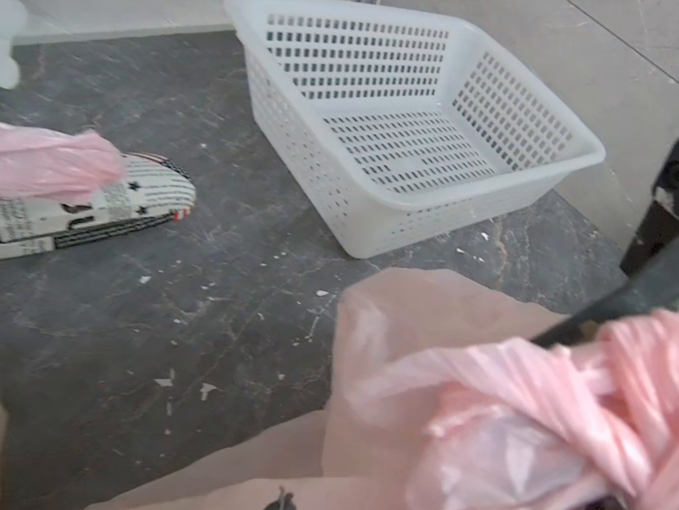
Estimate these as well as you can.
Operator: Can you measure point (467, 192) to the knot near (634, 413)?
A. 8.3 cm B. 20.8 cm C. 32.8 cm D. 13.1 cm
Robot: C
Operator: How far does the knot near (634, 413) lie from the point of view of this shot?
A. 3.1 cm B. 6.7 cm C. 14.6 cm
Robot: B
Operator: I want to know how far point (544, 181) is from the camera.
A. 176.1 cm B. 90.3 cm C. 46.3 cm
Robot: C
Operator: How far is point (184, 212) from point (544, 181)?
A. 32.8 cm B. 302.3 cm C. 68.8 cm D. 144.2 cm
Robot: A
